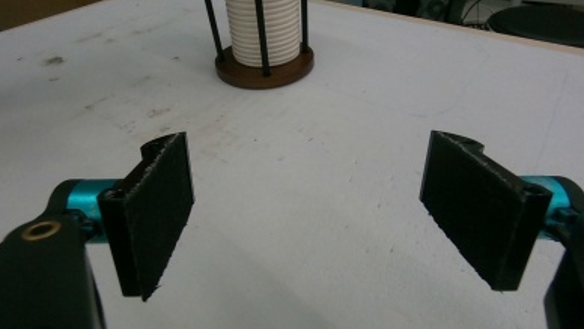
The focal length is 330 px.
Is the spot at pixel (459, 147) in front of the spot at pixel (294, 263), as seen from the camera? Yes or no?
yes

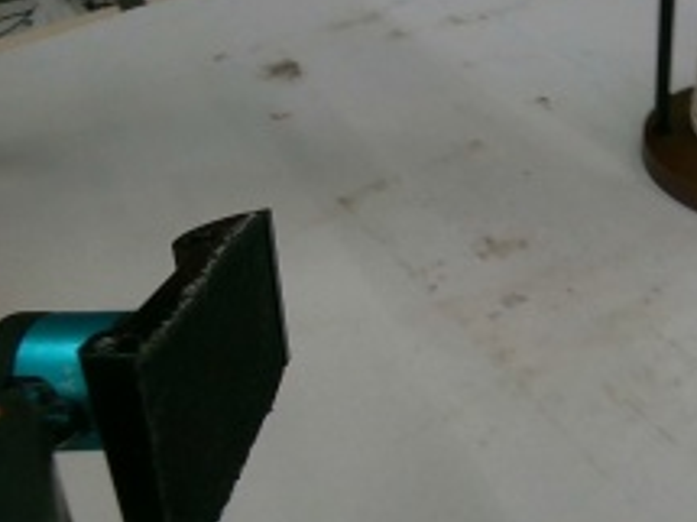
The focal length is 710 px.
Is the spot at pixel (141, 102) in front of the spot at pixel (630, 449), as seen from the camera? Yes or no?
no

